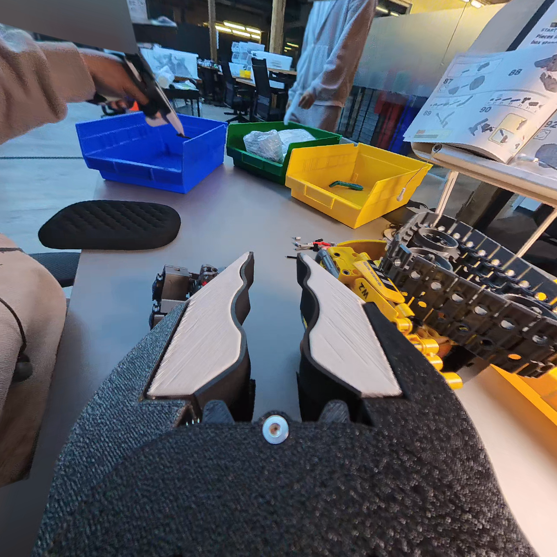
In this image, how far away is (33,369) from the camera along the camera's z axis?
181 mm

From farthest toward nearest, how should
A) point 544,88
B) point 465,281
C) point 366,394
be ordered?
point 544,88 → point 465,281 → point 366,394

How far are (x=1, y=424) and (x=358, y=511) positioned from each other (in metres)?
0.239

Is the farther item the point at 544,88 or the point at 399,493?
the point at 544,88

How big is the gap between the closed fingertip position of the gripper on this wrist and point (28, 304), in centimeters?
21.2

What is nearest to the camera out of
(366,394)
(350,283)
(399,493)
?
(399,493)

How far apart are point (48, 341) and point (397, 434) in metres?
0.272

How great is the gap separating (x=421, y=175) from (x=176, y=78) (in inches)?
105.50

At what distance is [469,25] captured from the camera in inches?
117.28

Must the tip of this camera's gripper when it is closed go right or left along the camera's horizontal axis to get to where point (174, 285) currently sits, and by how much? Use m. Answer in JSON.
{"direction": "left", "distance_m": 0.110}

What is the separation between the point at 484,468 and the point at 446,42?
5096 mm

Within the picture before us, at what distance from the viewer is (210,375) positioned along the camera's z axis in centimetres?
6.7

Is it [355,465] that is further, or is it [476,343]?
[476,343]

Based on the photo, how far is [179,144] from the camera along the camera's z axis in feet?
2.238

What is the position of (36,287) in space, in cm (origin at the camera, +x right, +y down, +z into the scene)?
(-21.6, 0.8, 20.9)

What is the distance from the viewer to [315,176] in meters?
0.604

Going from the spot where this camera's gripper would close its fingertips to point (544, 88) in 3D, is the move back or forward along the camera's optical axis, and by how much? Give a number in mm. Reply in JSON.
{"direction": "forward", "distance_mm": 132}

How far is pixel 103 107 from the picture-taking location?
8.053 feet

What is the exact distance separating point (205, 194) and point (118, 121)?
26.2 centimetres

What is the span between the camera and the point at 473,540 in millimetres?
38

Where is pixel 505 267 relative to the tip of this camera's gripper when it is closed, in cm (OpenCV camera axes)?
(16.4, 0.7, 1.6)

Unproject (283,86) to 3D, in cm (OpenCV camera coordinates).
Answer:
(7.6, -285.3, 348.0)

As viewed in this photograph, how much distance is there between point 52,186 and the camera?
1871 mm

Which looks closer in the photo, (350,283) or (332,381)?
(332,381)

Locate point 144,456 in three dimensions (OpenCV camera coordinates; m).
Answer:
(-0.027, 0.036, 0.047)

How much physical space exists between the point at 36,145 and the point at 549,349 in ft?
12.897

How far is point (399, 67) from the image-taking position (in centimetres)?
381.5
